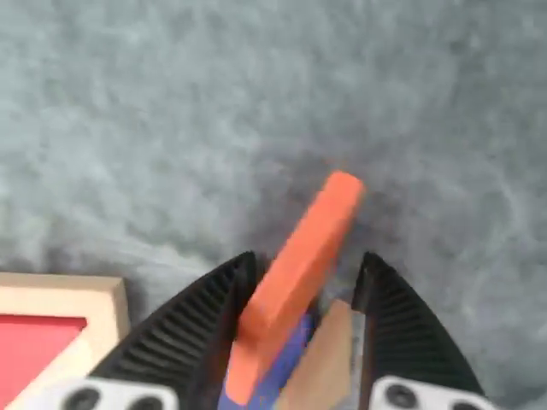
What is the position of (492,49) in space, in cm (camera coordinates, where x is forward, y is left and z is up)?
(9.6, -5.5, 3.7)

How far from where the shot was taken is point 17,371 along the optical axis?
12.3 cm

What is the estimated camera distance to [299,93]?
4.02 inches

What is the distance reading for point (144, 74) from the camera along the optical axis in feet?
0.338

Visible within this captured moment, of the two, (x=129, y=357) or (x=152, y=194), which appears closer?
(x=129, y=357)

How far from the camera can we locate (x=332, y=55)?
0.099m

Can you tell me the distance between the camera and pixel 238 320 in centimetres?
10.5

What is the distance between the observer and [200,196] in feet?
0.368

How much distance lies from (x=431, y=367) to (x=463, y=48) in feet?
0.248

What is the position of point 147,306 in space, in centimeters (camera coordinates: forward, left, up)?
(12.5, 3.9, -3.4)

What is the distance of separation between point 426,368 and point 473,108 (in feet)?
0.214

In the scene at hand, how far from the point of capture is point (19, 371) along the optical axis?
0.404ft

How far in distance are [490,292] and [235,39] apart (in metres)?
0.103

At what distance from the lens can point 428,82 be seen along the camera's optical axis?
100 millimetres

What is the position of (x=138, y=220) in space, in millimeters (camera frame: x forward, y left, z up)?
(116, 39, -6)

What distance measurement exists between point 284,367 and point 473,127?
3.45 inches

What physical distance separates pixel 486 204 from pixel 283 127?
0.061 meters

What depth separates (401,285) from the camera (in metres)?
0.104

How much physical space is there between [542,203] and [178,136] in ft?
0.336

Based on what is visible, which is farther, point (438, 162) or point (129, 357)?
point (438, 162)
